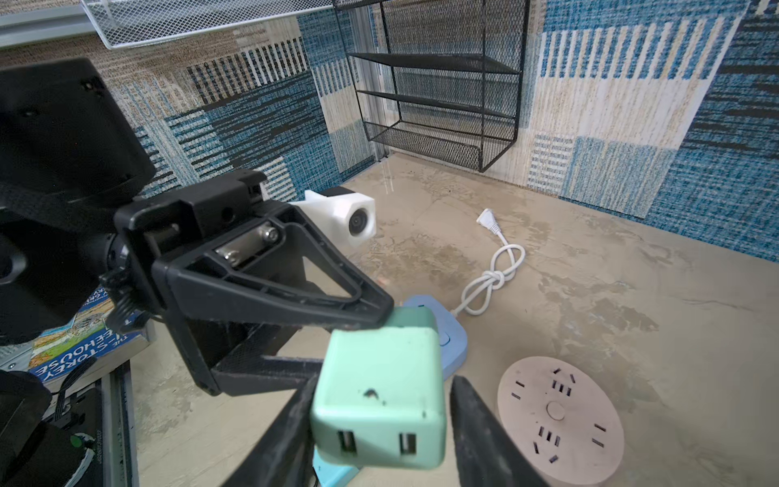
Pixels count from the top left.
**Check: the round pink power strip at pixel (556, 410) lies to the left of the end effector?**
no

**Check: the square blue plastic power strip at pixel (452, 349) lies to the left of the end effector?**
no

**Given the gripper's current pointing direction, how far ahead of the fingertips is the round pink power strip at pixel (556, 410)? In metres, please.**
about 0.099 metres

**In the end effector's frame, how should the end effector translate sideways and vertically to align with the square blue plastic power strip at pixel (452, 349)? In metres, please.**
0.075 metres right, 0.153 metres down

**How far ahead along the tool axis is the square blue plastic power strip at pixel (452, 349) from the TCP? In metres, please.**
about 0.166 metres

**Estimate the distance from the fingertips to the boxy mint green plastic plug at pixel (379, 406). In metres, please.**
about 0.020 metres

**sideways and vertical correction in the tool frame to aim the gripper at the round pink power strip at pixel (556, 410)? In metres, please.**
0.156 metres right, 0.154 metres down

